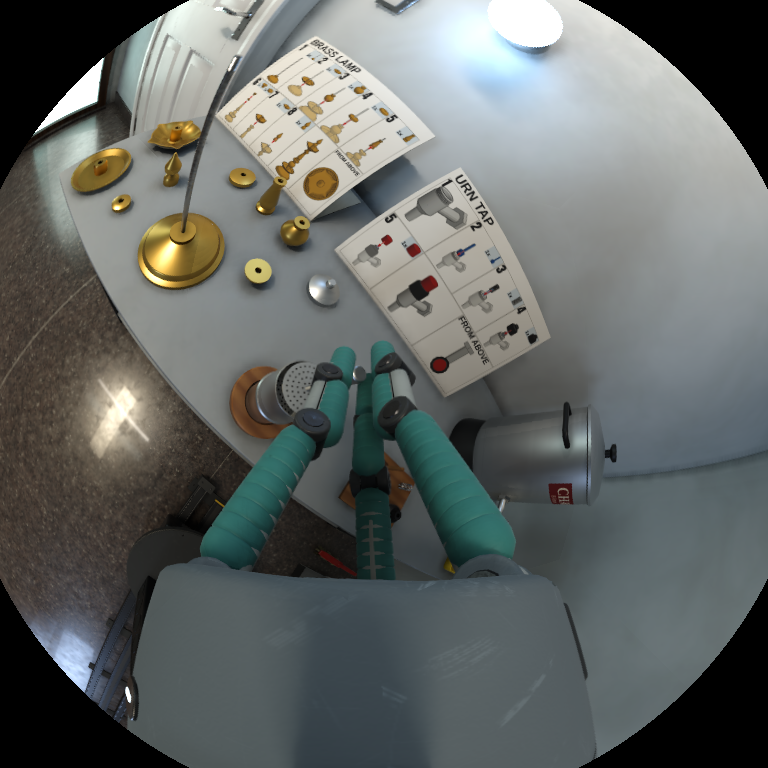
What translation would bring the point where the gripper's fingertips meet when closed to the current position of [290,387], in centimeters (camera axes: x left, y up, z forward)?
(6.9, -1.1, 5.0)

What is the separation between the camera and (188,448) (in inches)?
31.83

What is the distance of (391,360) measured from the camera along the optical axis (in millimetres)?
128

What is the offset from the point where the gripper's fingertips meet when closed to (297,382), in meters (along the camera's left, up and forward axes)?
(0.064, -0.007, 0.055)

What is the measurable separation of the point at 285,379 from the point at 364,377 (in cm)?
8.4

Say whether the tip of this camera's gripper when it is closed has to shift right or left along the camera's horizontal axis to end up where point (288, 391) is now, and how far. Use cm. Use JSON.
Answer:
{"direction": "left", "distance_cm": 7.0}

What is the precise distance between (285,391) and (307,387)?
20 millimetres

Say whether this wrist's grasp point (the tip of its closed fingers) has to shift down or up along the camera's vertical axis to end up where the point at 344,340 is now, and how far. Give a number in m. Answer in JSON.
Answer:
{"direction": "up", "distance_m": 0.069}

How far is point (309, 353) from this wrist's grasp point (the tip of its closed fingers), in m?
0.26

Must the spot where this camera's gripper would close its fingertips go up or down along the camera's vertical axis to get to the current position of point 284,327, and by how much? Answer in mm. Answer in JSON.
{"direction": "up", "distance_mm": 80}

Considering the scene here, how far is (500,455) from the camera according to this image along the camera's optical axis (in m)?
0.50

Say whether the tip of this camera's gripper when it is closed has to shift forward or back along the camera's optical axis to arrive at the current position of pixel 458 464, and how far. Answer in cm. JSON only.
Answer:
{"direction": "back", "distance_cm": 10.1}

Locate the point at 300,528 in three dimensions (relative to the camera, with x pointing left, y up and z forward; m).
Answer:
(0.399, -0.690, 1.064)

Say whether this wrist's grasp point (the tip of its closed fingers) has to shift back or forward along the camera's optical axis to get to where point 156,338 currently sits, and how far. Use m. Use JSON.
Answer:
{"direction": "forward", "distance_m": 0.078}

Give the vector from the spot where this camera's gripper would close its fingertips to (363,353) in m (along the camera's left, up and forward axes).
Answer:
(0.026, 0.049, 0.313)

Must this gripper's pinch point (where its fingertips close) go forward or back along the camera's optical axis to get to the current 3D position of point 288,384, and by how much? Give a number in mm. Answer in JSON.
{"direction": "forward", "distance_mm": 49}

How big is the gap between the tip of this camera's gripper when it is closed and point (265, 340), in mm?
257

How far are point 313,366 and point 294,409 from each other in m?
0.04

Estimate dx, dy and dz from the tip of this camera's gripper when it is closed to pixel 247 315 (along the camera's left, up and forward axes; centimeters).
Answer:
(19.0, 9.4, 17.4)

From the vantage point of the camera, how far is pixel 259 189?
0.36 metres
